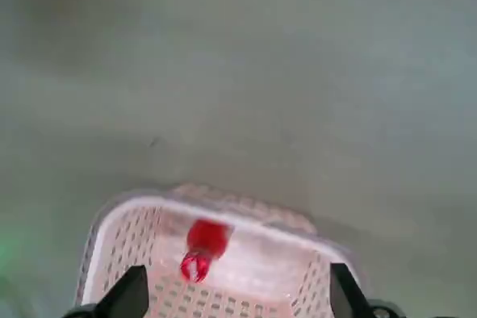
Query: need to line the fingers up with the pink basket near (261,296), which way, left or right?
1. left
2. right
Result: 2
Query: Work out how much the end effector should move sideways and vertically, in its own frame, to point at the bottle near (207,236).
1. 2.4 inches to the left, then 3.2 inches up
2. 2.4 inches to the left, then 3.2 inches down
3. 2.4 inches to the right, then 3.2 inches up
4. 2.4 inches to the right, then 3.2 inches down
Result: 2
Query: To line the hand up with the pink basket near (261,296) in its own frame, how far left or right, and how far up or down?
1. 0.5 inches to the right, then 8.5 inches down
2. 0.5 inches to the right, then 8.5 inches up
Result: 1
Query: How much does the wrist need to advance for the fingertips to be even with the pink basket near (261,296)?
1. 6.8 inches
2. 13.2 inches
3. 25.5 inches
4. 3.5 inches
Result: 2
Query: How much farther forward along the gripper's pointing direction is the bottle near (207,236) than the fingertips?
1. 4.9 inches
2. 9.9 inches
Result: 2
